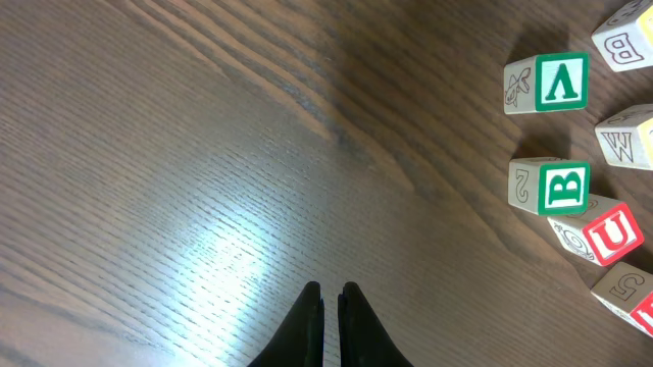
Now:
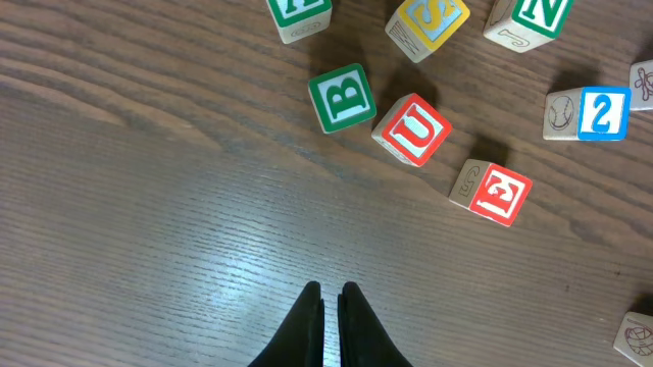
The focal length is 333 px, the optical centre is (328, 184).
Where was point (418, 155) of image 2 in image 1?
[605, 256]
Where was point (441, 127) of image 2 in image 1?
[634, 238]
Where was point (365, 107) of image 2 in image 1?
[578, 202]
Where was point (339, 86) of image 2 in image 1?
[564, 177]
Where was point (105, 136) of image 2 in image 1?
[312, 146]
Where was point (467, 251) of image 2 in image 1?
[588, 341]
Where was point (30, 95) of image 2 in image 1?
[257, 88]
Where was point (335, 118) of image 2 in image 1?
[549, 204]
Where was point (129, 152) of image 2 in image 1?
[328, 168]
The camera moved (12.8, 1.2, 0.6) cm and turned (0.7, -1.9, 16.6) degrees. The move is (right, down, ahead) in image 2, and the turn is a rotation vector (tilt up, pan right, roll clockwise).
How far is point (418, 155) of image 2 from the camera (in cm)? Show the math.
Same point in image 1: (605, 256)
Lens distortion: small
With the camera's turn undone = (605, 256) rotated by (-0.7, 1.9, -16.6) degrees = (635, 176)
Disparity in x = 635 - 418 = 217 px
Pixels from centre = 635 - 328 = 307 px
Depth = (focal length * move right - pixels from centre * move ahead) / disparity = (333 * 12.8 - 307 * 0.6) / 217 = (4262.4 - 184.2) / 217 = 4078.2 / 217 = 18.8 cm
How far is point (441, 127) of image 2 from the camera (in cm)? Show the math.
Same point in image 1: (634, 238)
Lens distortion: small
With the camera's turn undone = (634, 238) rotated by (-0.7, 1.9, -16.6) degrees = (658, 150)
Disparity in x = 658 - 441 = 217 px
Pixels from centre = 658 - 328 = 330 px
Depth = (focal length * move right - pixels from centre * move ahead) / disparity = (333 * 12.8 - 330 * 0.6) / 217 = (4262.4 - 198) / 217 = 4064.4 / 217 = 18.7 cm
